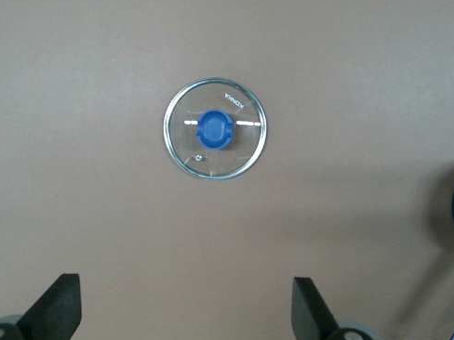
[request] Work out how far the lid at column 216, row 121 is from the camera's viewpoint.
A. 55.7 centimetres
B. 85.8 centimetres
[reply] A
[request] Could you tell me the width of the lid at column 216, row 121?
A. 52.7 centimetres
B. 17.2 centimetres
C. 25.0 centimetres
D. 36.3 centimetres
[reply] B
